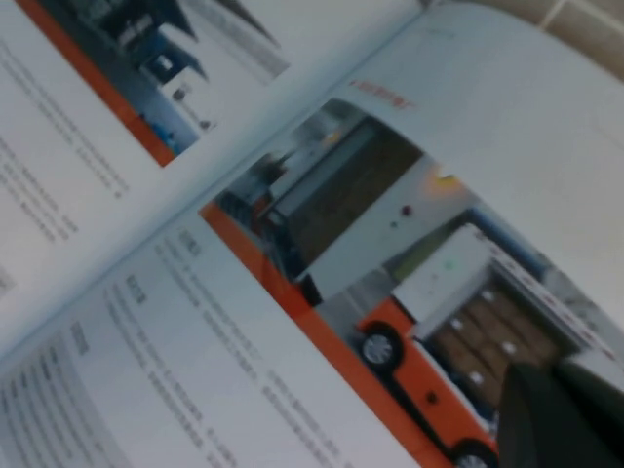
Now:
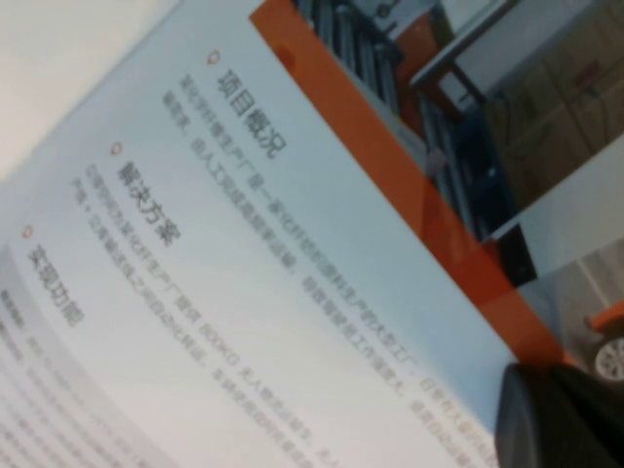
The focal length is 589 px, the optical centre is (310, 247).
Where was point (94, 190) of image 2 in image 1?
[119, 306]
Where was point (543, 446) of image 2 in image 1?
on the gripper
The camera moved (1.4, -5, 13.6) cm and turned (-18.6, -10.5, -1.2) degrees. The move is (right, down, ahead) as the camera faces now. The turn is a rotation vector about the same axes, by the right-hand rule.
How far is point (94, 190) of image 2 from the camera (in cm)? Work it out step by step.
Match in image 1: (119, 306)
Lens distortion: small
With the camera's turn undone = (119, 306) rotated by (18.6, 10.5, 1.2) degrees = (232, 110)
Shift in x = 232 − 94 = 138 px
Pixels from centre = 232 − 310 = -78 px
Depth = (focal length × move right − pixels from centre × move ahead) ÷ shift = (589 × 1.4 − (-78) × 13.6) ÷ 138 = (824.6 − (-1060.8)) ÷ 138 = 1885.4 ÷ 138 = 13.7 cm
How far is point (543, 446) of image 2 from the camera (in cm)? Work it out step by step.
Match in image 1: it moves with the camera, so can't triangulate
Estimated depth ≈ 8.5 cm
